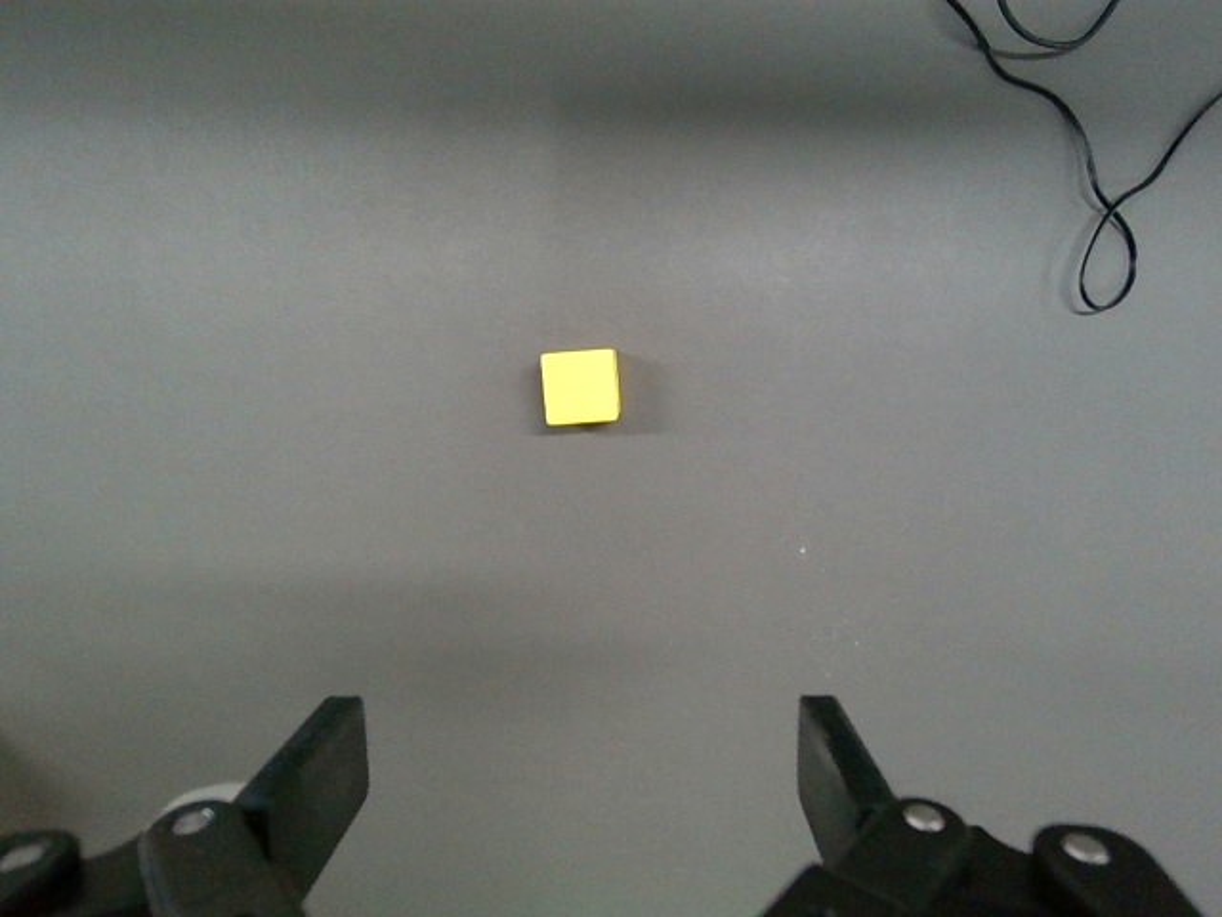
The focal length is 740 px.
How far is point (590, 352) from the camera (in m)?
0.51
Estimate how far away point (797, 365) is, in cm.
55.4
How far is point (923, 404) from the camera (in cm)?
55.5
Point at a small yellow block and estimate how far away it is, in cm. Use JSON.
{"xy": [579, 377], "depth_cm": 51.5}
